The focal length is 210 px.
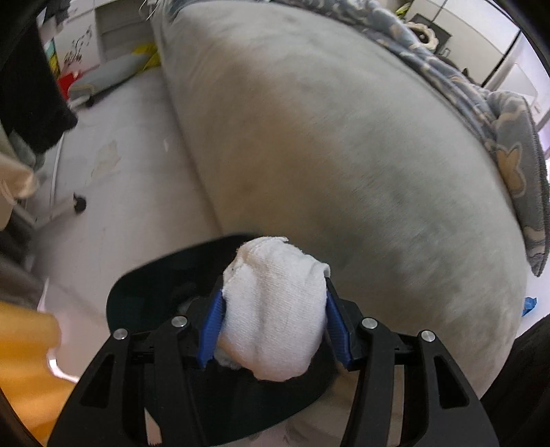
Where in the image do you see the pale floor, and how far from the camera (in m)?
[113,193], 0.488 m

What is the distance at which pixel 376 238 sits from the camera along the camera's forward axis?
12.9cm

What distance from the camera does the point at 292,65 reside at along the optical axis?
17.0 cm

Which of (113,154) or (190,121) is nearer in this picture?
(190,121)

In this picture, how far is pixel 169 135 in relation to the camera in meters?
0.610

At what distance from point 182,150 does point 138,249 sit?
0.336 meters

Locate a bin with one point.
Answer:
[144, 296]

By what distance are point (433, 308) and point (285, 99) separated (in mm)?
206

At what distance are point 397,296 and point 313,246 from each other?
8.2 cm

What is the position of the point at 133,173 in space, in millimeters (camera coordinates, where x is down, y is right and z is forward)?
(-167, -428, 529)

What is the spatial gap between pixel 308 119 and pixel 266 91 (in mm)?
64

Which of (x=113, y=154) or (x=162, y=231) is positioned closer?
(x=162, y=231)

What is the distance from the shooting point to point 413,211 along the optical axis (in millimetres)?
118

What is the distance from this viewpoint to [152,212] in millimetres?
500

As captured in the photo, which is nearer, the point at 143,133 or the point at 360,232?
the point at 360,232

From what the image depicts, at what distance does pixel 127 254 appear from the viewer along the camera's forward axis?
440 mm

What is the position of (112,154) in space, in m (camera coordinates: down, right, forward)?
(-0.250, -0.551, 0.535)

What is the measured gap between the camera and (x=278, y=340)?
89 millimetres

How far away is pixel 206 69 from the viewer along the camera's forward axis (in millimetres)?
272
